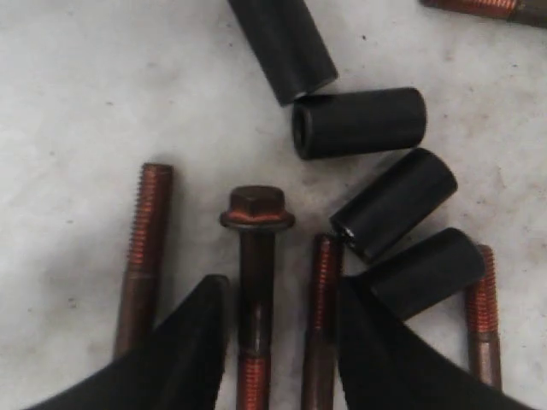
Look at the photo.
How far does the matt black cylindrical sleeves near (359, 123) extend at its longest? Answer in a sentence.
Physically, the matt black cylindrical sleeves near (359, 123) is about 3.4cm in length.
How about the matt black cylindrical sleeves near (359, 123), does it exceed 3cm across? (Y/N)
N
Give me the range from the camera to the matt black cylindrical sleeves near (359, 123). Answer in a sentence.
The matt black cylindrical sleeves near (359, 123) is at a depth of 10.1cm.
